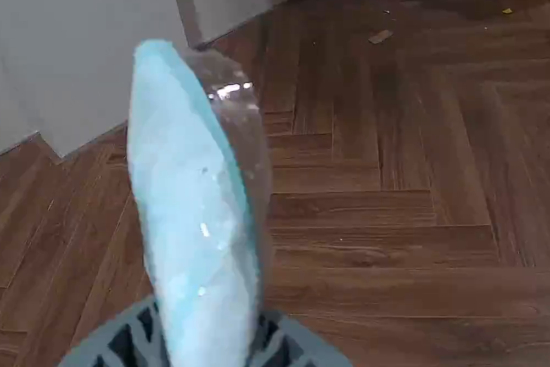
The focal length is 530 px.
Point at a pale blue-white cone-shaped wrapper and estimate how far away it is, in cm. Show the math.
Position in the image: (195, 226)
Opposite edges: (144, 259), (265, 240)
Span in the image = √((265 - 144)² + (259 - 240)²) = 122 px
True span ≈ 2.3 cm
Distance from the camera = focal length × true span / span in the image = 530 × 2.3 / 122 = 10.0 cm
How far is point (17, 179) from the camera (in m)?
1.511
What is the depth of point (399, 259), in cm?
103.1
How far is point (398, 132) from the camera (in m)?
1.314
